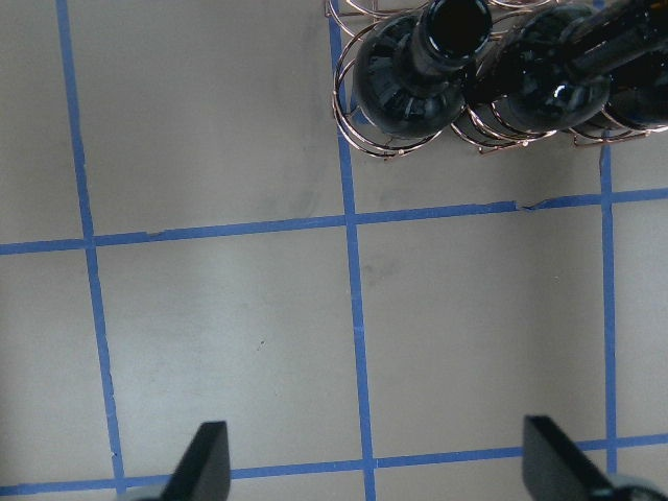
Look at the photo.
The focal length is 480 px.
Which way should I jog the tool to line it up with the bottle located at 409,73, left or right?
right

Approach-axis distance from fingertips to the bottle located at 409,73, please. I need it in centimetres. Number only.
8.9

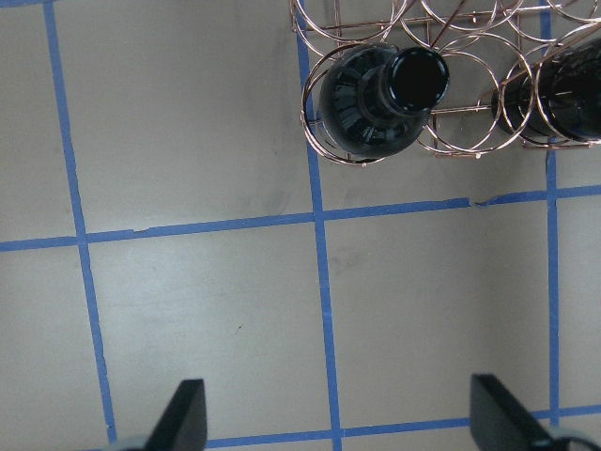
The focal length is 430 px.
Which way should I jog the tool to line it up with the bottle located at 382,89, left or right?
right

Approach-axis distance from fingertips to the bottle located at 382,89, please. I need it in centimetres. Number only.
3.9

